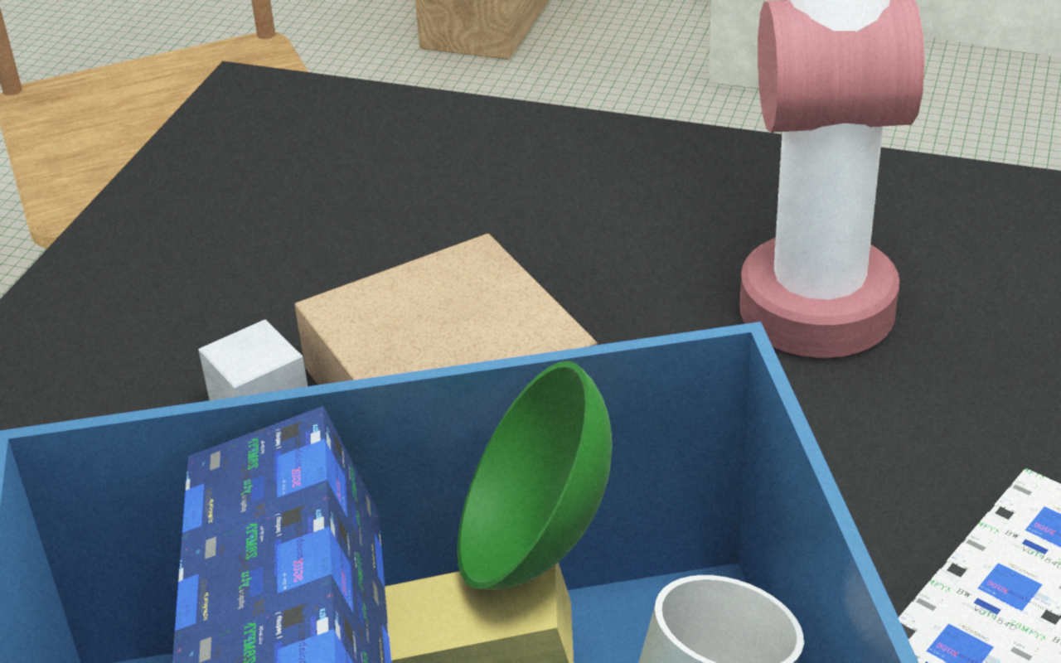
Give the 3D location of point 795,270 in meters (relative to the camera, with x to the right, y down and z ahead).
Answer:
(0.171, -0.039, 1.055)

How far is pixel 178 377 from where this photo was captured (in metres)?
1.08

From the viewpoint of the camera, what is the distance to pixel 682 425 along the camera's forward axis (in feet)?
2.80

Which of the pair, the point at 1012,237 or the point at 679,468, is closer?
the point at 679,468

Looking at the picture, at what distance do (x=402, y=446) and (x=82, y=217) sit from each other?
51.0cm

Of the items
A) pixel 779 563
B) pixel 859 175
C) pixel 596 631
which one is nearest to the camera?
pixel 779 563

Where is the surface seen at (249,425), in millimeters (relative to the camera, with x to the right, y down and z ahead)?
(-138, 46, 803)

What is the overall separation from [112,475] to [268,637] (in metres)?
0.18

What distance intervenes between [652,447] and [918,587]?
0.18 meters

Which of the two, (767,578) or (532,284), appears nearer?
(767,578)

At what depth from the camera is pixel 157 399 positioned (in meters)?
1.06

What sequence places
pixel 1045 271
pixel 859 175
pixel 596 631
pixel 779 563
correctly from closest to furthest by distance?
1. pixel 779 563
2. pixel 596 631
3. pixel 859 175
4. pixel 1045 271

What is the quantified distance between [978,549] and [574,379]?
0.926ft

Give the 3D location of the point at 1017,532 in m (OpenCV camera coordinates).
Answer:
(0.271, 0.112, 0.913)

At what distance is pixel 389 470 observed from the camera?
0.84 meters

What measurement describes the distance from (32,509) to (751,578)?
1.252ft

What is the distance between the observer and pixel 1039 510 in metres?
0.93

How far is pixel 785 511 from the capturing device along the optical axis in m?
0.80

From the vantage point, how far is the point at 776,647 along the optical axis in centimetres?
76.7

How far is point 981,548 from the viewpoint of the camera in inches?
35.61

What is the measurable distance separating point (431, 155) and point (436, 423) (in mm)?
495

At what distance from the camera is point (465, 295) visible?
1046mm

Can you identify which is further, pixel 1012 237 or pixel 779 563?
pixel 1012 237
